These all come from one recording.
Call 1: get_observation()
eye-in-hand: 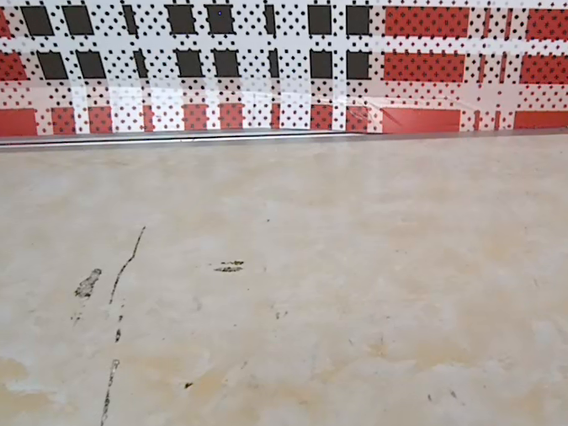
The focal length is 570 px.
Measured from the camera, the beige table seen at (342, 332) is 281 millimetres away.
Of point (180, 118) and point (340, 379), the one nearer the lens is point (340, 379).
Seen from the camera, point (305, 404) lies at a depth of 248 millimetres.
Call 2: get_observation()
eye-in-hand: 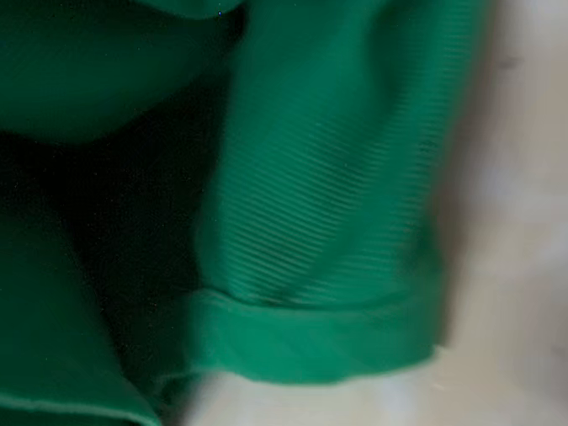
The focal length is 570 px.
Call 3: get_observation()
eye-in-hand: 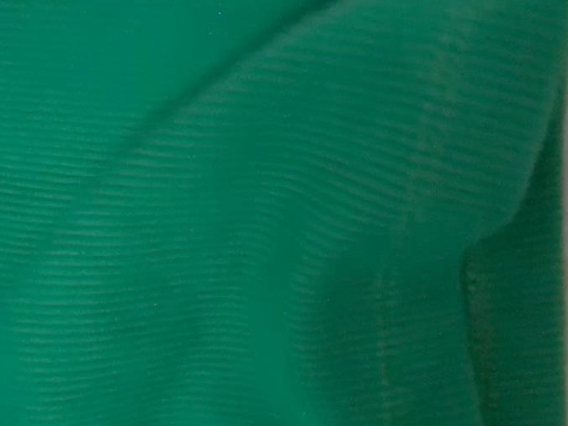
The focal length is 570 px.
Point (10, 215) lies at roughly 116 millimetres from the camera.
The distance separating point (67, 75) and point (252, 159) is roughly 40 millimetres.
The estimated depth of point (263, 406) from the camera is 100 millimetres.
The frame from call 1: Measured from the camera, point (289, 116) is 503 millimetres away.
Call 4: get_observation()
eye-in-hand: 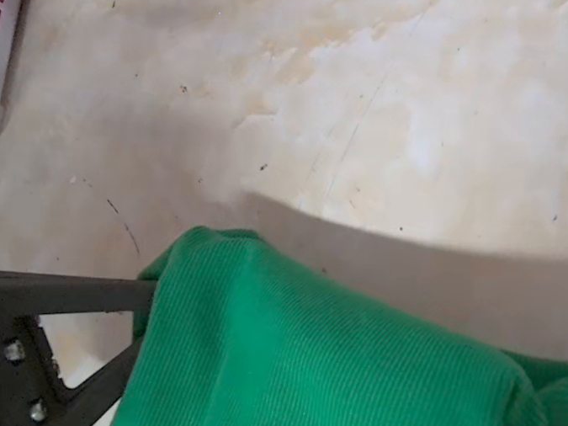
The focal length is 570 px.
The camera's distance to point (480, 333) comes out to 174 millimetres.
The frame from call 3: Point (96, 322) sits 109 millimetres from the camera.
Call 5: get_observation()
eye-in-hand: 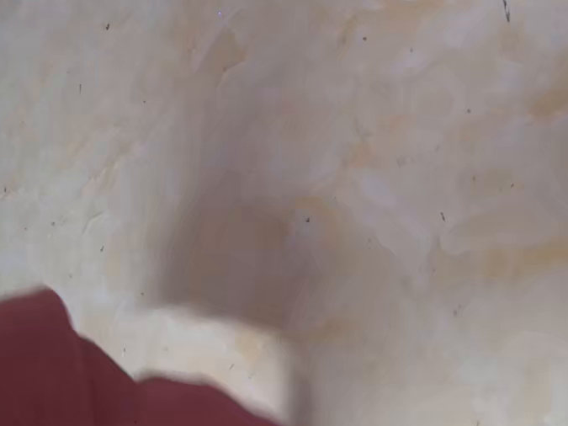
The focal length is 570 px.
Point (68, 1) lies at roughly 496 millimetres from the camera.
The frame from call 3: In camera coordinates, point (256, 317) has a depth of 99 millimetres.
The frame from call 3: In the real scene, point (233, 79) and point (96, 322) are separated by 48 millimetres, point to point.
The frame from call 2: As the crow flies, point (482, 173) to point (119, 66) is 99 millimetres.
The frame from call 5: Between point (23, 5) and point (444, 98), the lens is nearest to point (444, 98).
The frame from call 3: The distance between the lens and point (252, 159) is 98 millimetres.
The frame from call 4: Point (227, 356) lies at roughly 198 millimetres from the camera.
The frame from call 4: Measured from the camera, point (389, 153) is 214 millimetres away.
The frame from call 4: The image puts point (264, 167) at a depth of 257 millimetres.
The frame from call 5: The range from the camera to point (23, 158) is 508 millimetres.
